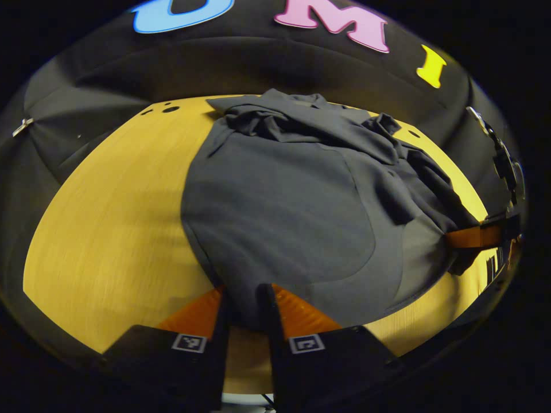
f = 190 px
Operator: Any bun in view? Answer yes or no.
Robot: No.
